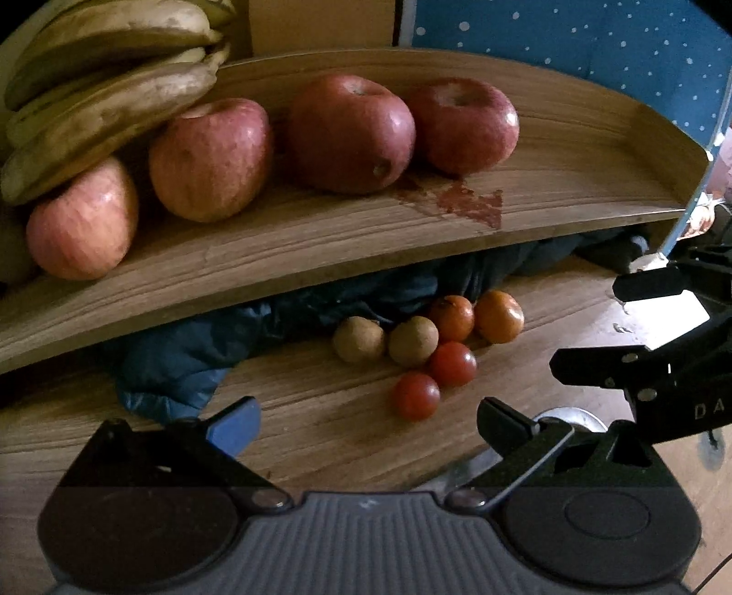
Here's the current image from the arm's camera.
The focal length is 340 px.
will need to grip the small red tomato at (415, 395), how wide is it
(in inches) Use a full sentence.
To fit around the small red tomato at (415, 395), the fingers should spread 0.9 inches.

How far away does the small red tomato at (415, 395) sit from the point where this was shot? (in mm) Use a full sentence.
Measured from the camera, the small red tomato at (415, 395) is 165 millimetres away.

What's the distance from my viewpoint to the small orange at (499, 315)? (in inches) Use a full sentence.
The z-distance from the camera to the small orange at (499, 315) is 7.4 inches.

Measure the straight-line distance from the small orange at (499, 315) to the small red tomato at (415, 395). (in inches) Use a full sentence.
The small orange at (499, 315) and the small red tomato at (415, 395) are 2.8 inches apart.

